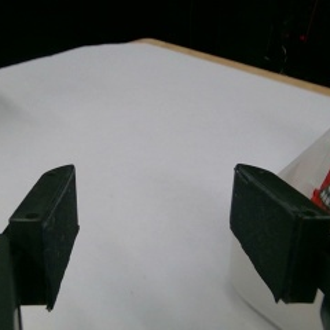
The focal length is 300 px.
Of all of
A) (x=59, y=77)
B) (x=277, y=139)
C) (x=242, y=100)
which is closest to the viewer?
(x=277, y=139)

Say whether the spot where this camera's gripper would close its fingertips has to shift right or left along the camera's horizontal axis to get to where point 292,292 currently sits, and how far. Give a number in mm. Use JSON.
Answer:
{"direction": "right", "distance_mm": 36}

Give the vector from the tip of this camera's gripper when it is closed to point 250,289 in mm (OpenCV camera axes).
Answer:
(54, 63, 66)

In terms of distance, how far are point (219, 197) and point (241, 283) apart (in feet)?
0.283

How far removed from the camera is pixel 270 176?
94 mm

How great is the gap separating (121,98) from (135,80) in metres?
0.065

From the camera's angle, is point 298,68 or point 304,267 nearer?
point 304,267

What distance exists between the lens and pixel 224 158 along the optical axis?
30.3 centimetres

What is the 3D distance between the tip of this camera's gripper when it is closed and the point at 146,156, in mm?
192

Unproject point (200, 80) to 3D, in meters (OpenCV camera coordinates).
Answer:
(0.052, -0.128, 0.463)

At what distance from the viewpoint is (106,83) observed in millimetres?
449

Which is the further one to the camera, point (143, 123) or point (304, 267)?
point (143, 123)

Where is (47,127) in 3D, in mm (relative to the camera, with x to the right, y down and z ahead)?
(-140, -45, 342)

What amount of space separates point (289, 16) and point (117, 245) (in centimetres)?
182.4

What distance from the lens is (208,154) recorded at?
308 mm

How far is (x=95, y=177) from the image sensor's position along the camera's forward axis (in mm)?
272

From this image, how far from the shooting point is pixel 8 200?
0.244 meters

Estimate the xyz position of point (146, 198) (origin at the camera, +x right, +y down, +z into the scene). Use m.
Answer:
(-0.016, 0.028, 0.253)

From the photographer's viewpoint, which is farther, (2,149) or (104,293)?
(2,149)

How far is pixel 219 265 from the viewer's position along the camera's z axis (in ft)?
0.671

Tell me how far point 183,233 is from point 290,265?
15.3cm

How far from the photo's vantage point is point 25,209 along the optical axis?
0.069 meters

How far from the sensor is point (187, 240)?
0.221 m

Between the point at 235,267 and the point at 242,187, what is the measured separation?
0.107 meters

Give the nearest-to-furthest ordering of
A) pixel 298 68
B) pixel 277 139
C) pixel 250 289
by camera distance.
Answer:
pixel 250 289, pixel 277 139, pixel 298 68

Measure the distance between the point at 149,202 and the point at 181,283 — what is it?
0.076 metres

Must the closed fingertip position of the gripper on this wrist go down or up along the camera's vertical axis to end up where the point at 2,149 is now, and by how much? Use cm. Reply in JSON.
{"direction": "up", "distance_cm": 2.6}
